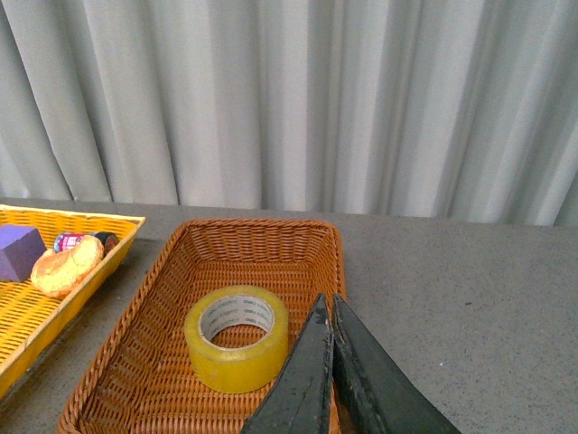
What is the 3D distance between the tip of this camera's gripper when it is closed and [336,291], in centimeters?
33.1

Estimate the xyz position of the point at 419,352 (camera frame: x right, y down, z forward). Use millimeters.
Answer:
(153, 154, 420)

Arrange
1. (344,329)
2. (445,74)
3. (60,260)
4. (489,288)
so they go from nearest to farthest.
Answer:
(344,329) < (60,260) < (489,288) < (445,74)

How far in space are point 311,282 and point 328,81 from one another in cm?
34.7

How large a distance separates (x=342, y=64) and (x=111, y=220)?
0.459 m

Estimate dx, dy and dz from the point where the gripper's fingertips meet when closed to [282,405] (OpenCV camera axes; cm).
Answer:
(-0.9, 0.9, -3.9)

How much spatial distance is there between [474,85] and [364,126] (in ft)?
0.628

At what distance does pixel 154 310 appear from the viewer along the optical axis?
42.6 cm

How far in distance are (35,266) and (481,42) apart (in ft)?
2.391

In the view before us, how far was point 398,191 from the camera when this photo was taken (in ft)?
2.344

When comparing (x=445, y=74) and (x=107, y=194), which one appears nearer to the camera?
(x=445, y=74)

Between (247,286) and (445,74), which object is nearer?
(247,286)

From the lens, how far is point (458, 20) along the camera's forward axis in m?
0.529

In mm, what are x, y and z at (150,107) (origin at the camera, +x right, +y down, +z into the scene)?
(-245, -202, 632)

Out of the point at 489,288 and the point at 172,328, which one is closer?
the point at 172,328

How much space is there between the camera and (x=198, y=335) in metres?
0.361

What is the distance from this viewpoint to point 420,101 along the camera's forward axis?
2.027 ft

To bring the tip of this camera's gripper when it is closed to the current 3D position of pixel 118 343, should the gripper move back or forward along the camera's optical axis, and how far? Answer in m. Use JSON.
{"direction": "forward", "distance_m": 0.257}

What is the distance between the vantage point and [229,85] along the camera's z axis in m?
0.602

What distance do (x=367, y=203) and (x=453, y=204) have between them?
7.03 inches

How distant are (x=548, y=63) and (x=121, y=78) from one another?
0.674 m

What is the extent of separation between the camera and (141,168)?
696mm

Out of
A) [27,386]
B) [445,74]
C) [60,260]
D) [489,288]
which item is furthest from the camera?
[445,74]

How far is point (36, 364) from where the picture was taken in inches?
16.04

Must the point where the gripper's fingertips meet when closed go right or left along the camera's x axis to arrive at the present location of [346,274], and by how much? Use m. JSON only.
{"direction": "right", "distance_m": 0.079}

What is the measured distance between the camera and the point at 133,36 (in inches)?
22.38

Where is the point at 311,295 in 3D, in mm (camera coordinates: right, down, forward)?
(30, 100, 490)
